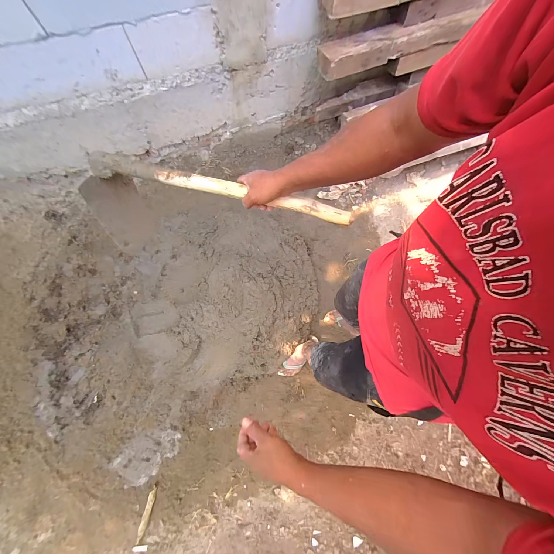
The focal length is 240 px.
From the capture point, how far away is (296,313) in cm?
120.3

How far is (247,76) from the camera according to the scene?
1.152 metres

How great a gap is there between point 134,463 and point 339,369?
115.1 cm

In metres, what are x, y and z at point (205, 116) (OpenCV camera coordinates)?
(-0.369, -0.828, 1.252)

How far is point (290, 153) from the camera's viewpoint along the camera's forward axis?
1.528 meters

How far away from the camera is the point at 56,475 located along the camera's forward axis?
1.125 meters

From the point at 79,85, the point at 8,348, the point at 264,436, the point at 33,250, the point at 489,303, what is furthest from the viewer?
the point at 33,250

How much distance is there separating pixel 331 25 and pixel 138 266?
4.968 feet

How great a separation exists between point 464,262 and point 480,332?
0.069 m

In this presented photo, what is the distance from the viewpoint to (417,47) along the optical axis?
1120mm

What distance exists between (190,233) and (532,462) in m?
1.419

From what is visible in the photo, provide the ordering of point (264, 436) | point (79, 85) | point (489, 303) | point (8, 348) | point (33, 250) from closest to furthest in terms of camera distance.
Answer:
point (489, 303) < point (264, 436) < point (79, 85) < point (8, 348) < point (33, 250)

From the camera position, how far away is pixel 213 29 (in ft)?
3.107

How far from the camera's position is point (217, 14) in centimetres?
90.8

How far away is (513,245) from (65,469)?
1.767 m

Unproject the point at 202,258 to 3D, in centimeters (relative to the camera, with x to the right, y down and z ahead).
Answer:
(-37.0, -9.3, 121.0)

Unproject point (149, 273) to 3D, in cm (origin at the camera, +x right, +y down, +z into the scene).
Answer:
(-71.4, -2.0, 136.0)

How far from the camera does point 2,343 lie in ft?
3.886

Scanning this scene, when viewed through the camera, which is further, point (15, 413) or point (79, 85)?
point (15, 413)

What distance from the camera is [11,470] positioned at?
3.643 feet

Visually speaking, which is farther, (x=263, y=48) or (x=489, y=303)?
(x=263, y=48)

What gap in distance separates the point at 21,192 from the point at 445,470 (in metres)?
2.546

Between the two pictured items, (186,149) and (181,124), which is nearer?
(181,124)
